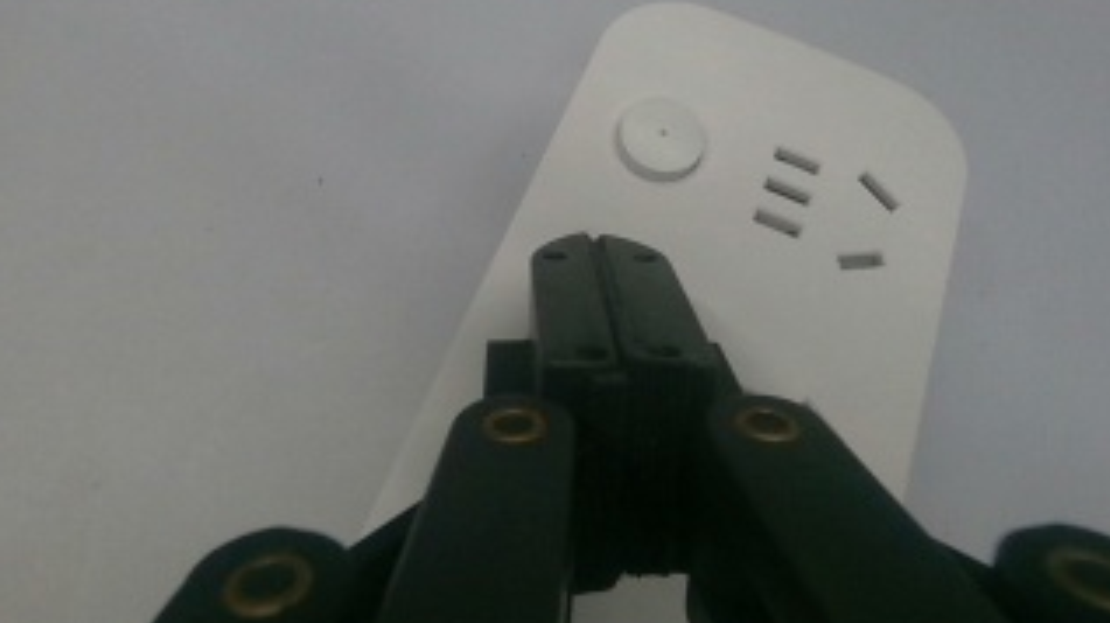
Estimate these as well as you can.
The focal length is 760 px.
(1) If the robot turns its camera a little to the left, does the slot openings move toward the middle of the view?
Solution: no
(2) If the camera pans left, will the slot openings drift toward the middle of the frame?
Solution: no
